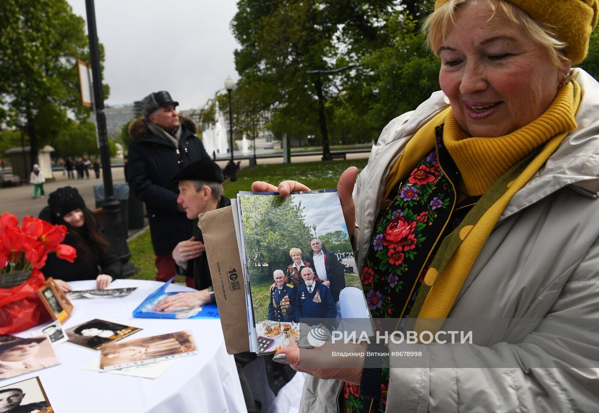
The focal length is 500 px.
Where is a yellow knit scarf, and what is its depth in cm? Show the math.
Pixel: (476, 183)
Endpoints: (411, 316), (573, 81)
Apparent size = √((573 − 411)² + (316 − 81)²) = 285 px
Actual size ≈ 41.0 cm
Depth = focal length × actual size / apparent size = 500 × 41.0 / 285 = 71.9 cm
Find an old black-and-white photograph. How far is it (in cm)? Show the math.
Pixel: (99, 333)
Endpoints: (67, 335), (140, 329)
Apparent size = √((140 − 67)² + (335 − 329)²) = 73 px
Actual size ≈ 19.1 cm
Depth = focal length × actual size / apparent size = 500 × 19.1 / 73 = 130.8 cm
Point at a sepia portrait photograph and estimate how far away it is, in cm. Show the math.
Pixel: (146, 349)
Endpoints: (101, 359), (193, 342)
Apparent size = √((193 − 101)² + (359 − 342)²) = 94 px
Actual size ≈ 22.2 cm
Depth = focal length × actual size / apparent size = 500 × 22.2 / 94 = 118.1 cm
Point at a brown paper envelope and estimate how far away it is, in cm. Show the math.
Pixel: (226, 277)
Endpoints: (214, 209), (239, 352)
Apparent size = √((239 − 214)² + (352 − 209)²) = 145 px
Actual size ≈ 22.2 cm
Depth = focal length × actual size / apparent size = 500 × 22.2 / 145 = 76.6 cm
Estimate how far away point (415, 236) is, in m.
0.781
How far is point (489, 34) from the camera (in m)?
0.701
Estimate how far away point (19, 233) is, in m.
1.314
